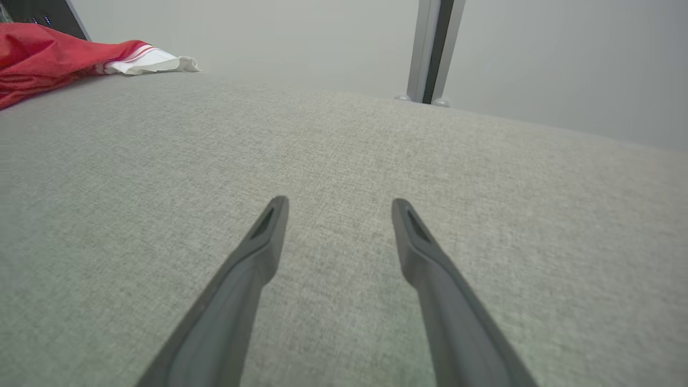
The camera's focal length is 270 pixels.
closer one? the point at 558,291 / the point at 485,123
Should be the point at 558,291.
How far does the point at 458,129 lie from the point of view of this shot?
Roughly 218 mm from the viewpoint.
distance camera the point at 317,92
Its depth is about 283 mm.
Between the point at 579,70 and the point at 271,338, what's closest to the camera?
I'd say the point at 271,338.
